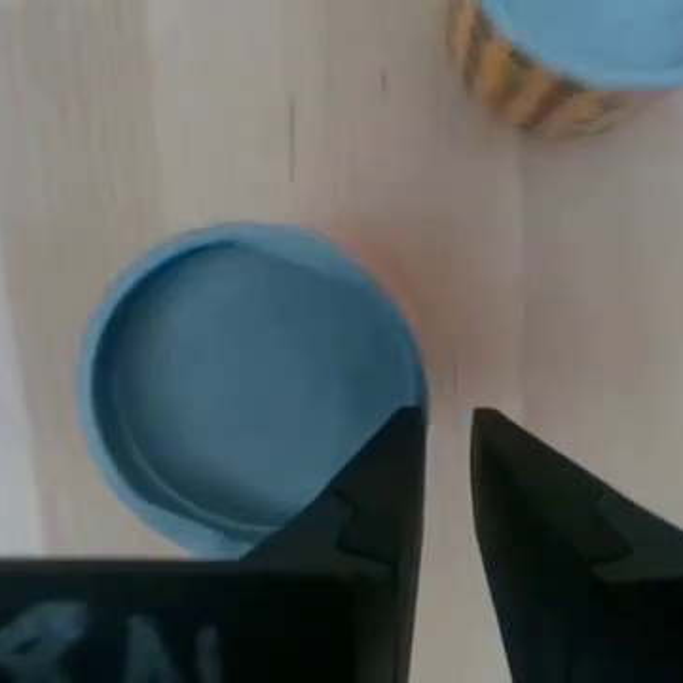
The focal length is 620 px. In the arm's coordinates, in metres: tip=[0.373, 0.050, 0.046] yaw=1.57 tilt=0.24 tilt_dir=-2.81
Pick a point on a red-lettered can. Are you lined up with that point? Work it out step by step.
Red-lettered can: at (239, 380)
Going straight down, the gripper lands at: (446, 382)
Error right in the image ≈ -0.041 m
Error up in the image ≈ 0.008 m
Image right, in the arm's axes = (cos(yaw), sin(yaw)) = (cos(1.57), sin(1.57)) = (0.001, 1.000)
Image up, in the arm's axes = (-sin(yaw), cos(yaw)) = (-1.000, 0.001)
Move = error right · image right + error up · image up = -0.041 · (0.001, 1.000) + 0.008 · (-1.000, 0.001) = (-0.008, -0.041) m
New position = tip + move = (0.373, 0.050) + (-0.008, -0.041) = (0.365, 0.009) m
Length of the move = √((-0.008)² + (-0.041)²) = 0.042 m
Lined up (within 0.02 m)? 0.042 ≥ 0.02, so no
